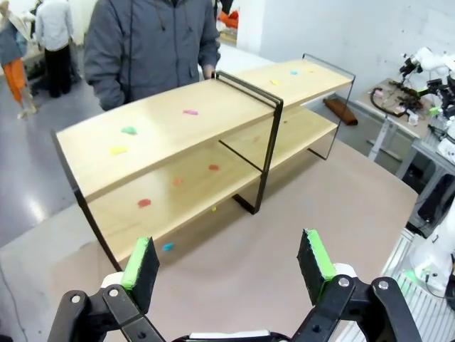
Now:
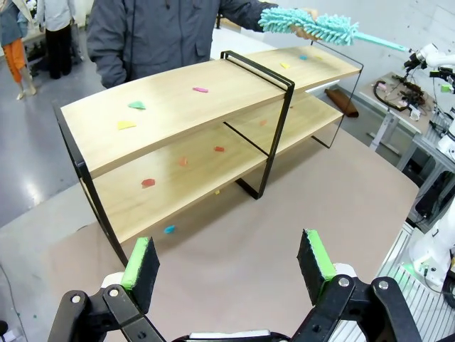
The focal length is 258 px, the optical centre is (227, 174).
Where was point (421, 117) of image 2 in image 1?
[419, 122]
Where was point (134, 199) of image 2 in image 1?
[131, 219]
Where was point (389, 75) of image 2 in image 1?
[386, 81]
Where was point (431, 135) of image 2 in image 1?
[430, 139]
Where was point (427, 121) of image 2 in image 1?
[426, 125]
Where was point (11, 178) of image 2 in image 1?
[14, 196]
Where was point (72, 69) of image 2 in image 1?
[72, 88]
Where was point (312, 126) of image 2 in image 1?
[306, 139]
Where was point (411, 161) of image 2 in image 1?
[412, 166]
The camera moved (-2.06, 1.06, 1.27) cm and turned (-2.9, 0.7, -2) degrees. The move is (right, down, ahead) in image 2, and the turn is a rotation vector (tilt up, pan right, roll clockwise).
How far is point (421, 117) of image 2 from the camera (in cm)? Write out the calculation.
Same point in image 1: (419, 122)
Lens distortion: too large to triangulate
Depth: about 156.2 cm
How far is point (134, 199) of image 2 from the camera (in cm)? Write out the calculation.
Same point in image 1: (131, 219)
Lens distortion: too large to triangulate
Depth: about 49.2 cm
